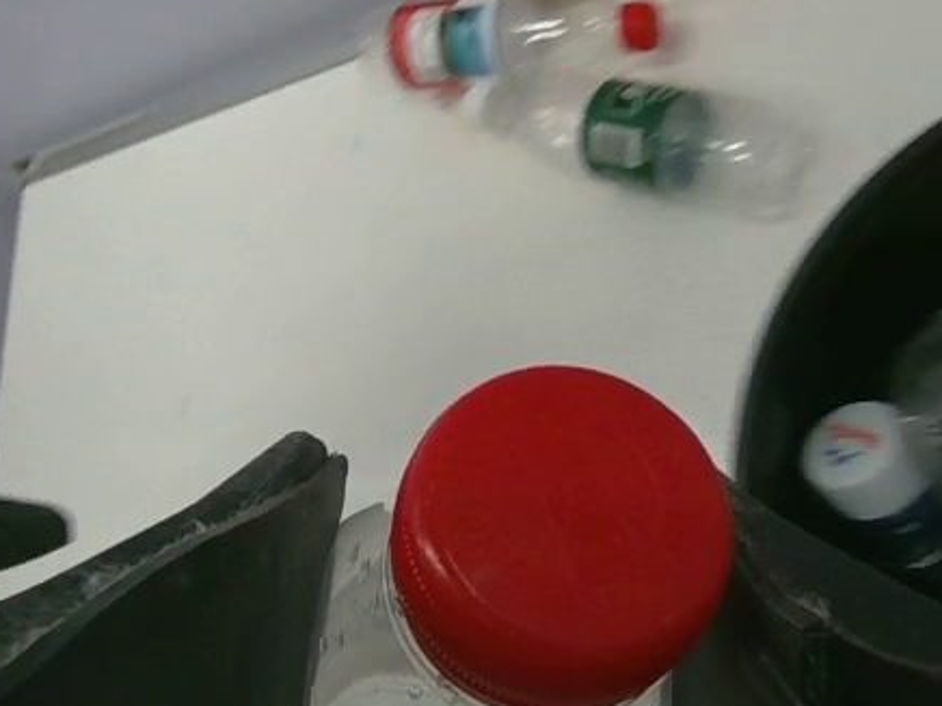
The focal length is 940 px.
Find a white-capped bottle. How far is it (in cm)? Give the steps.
Position in the image: (703, 147)
Opposite edges: (621, 182), (645, 84)
Size in the image = sqrt((645 - 621)^2 + (182 - 84)^2) = 101 px
True size: about 5.9 cm
Distance = focal length * true size / size in the image = 940 * 5.9 / 101 = 54.9 cm
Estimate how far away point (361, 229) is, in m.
0.718
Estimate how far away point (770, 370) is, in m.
0.266
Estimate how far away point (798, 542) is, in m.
0.098
